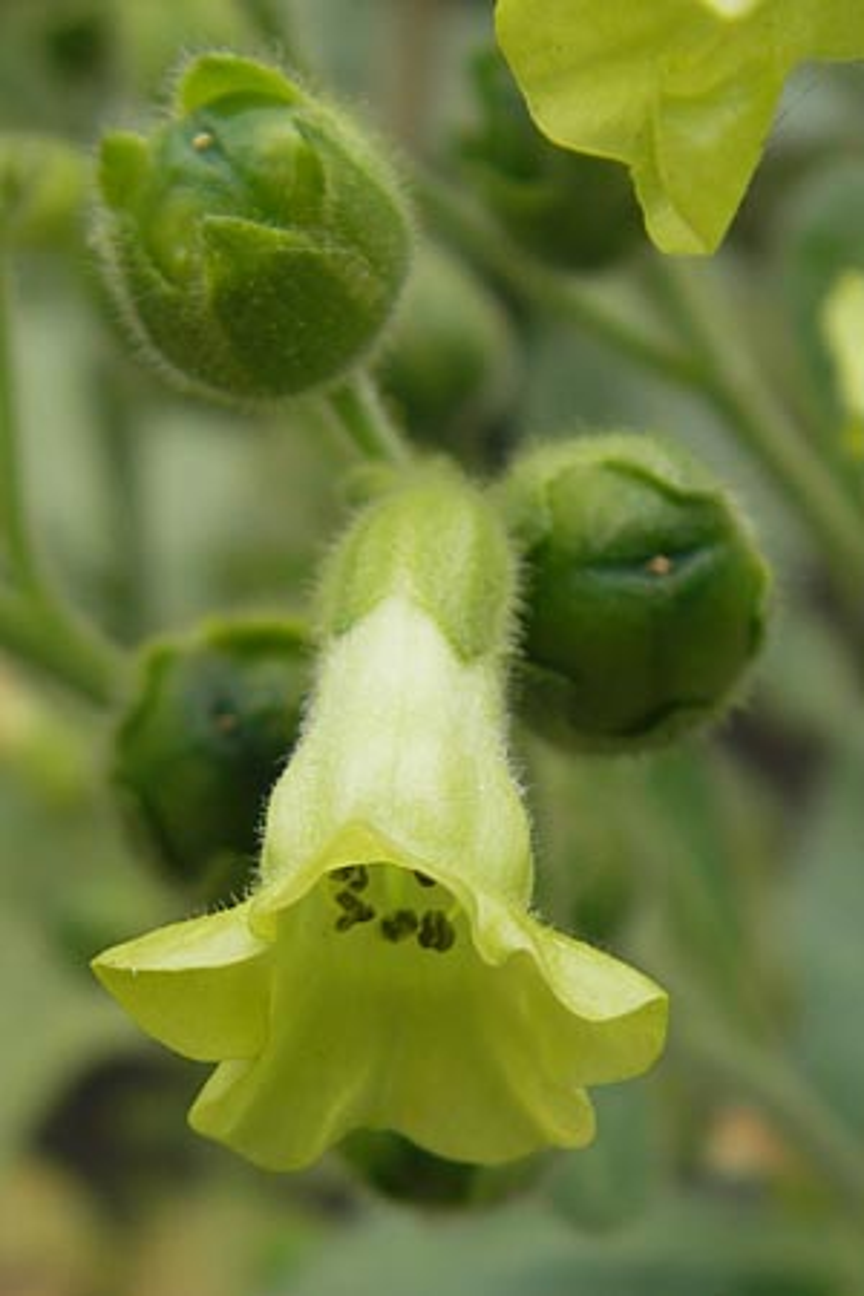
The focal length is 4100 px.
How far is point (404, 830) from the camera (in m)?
0.103
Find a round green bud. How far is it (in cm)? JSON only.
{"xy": [252, 234], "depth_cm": 11.1}
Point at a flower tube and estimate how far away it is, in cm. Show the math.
Pixel: (396, 888)
Edge pixels: (378, 1124), (430, 468)
Size in the image = √((430 − 378)² + (1124 − 468)²) = 658 px
True size ≈ 1.7 cm
Distance from the camera = focal length × true size / size in the image = 4100 × 1.7 / 658 = 10.6 cm
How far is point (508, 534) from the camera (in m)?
0.117
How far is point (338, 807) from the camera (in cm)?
10.3
